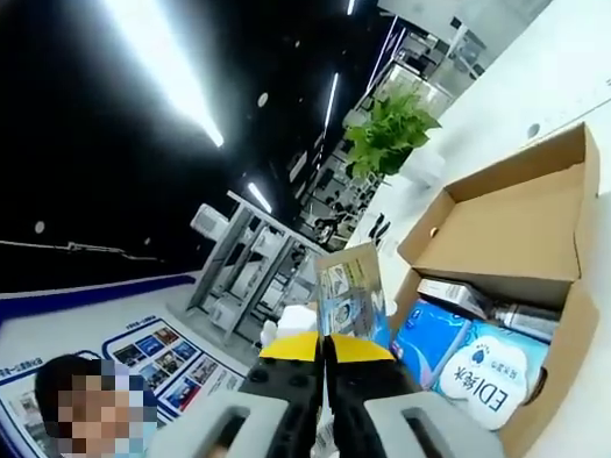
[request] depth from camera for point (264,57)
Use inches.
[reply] It's about 96.4 in away.
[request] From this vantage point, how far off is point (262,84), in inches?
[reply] Close to 110.8 in.
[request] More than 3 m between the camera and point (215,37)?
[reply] No.
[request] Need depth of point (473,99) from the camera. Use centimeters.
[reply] Around 69.0 cm.
